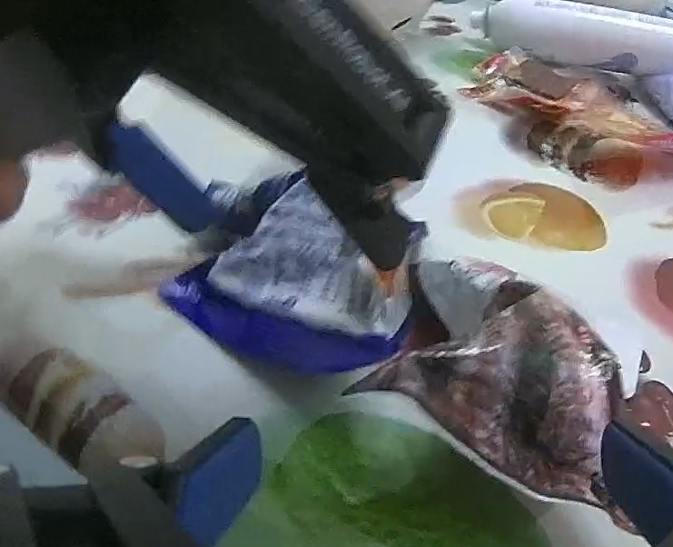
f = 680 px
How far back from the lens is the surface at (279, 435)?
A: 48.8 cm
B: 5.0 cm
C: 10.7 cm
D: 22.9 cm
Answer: D: 22.9 cm
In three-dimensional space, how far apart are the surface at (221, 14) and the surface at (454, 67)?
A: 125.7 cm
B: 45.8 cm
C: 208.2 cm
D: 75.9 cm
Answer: B: 45.8 cm
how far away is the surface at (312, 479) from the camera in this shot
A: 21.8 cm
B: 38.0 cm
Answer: A: 21.8 cm
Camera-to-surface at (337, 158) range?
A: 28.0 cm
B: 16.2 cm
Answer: B: 16.2 cm
